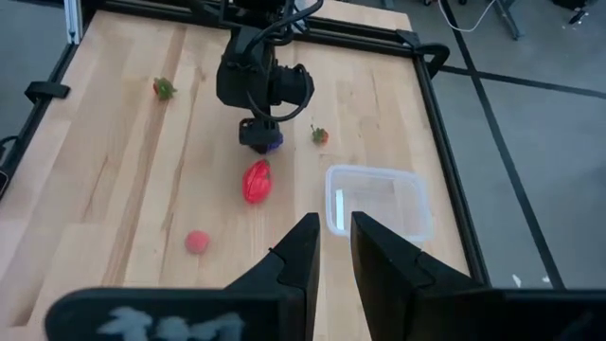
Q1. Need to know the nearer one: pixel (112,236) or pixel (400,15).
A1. Pixel (112,236)

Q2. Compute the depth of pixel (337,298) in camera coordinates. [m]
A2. 0.455 m

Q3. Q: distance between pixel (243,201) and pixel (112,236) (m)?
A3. 0.192 m

